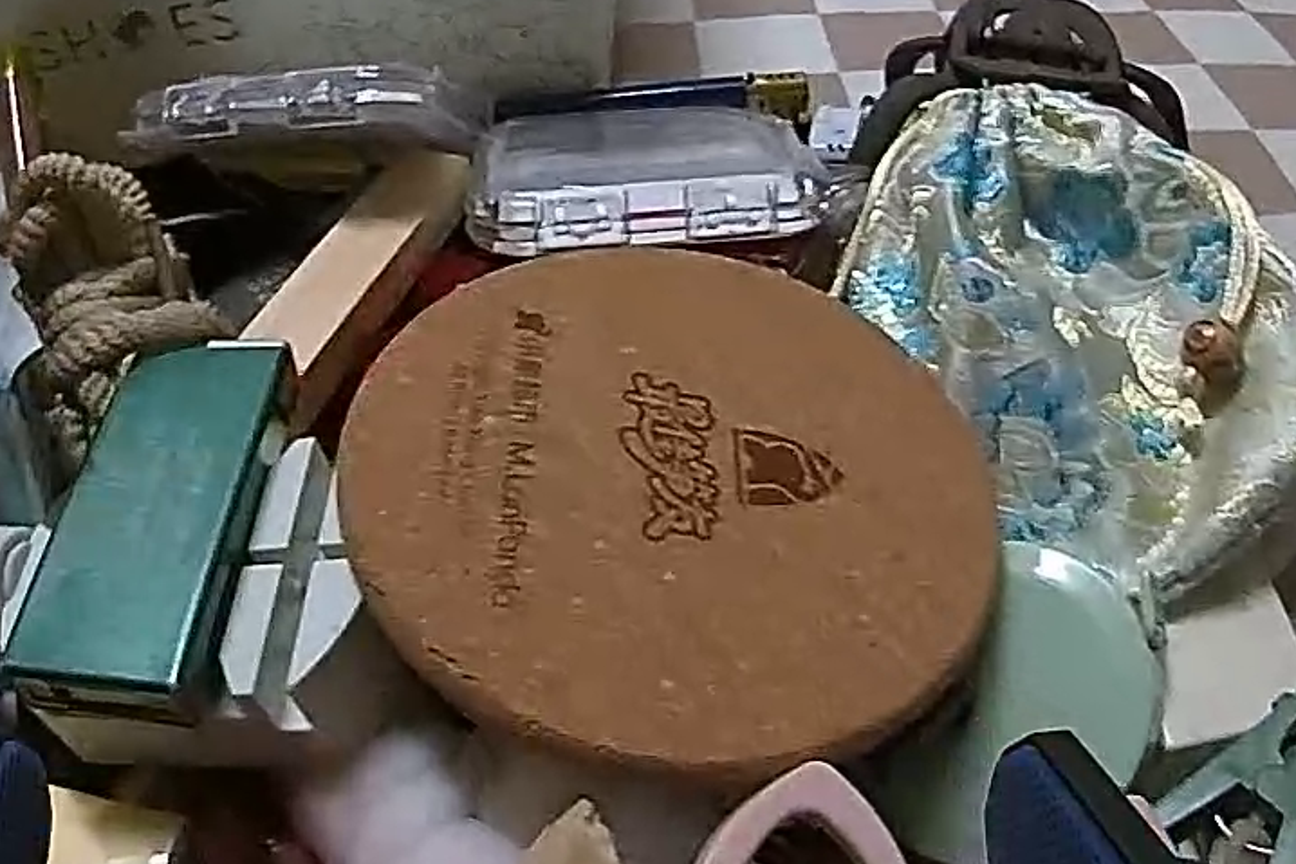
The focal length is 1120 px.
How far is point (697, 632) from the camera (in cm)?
13.7
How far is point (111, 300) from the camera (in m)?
0.207
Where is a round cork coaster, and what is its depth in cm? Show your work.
Pixel: (657, 511)
Edge pixels: (341, 440), (995, 575)
Apparent span = √((995 - 341)² + (575 - 440)²) = 668 px
Actual span ≈ 9.4 cm
Depth = focal length × actual span / apparent span = 1120 × 9.4 / 668 = 15.8 cm
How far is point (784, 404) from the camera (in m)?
0.164
